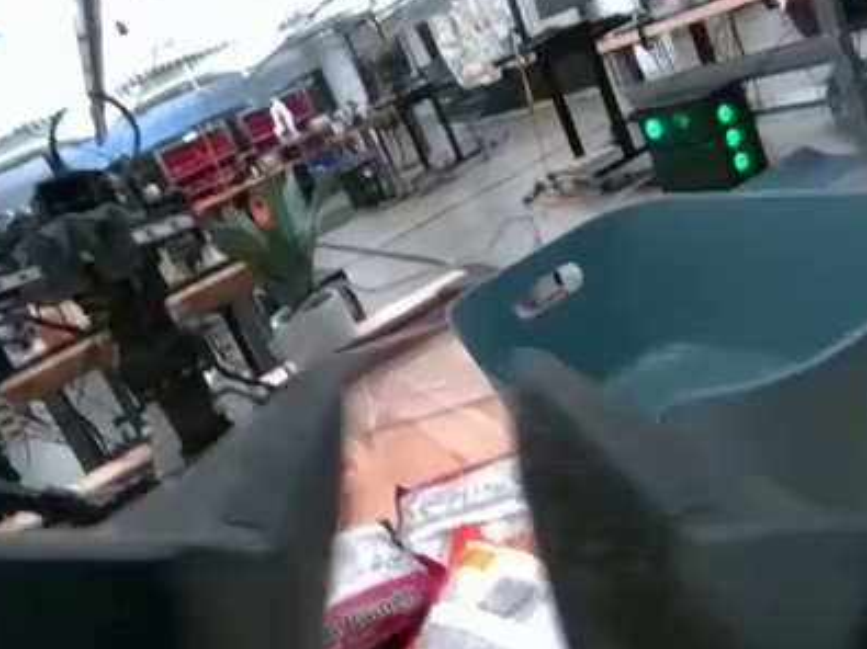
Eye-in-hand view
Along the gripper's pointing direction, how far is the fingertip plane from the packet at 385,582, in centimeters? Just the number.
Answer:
18.1
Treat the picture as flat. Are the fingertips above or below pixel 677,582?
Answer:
above
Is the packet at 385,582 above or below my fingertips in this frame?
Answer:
below
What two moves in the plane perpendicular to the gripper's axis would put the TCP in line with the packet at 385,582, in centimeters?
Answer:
0.2 to the right, 21.1 down
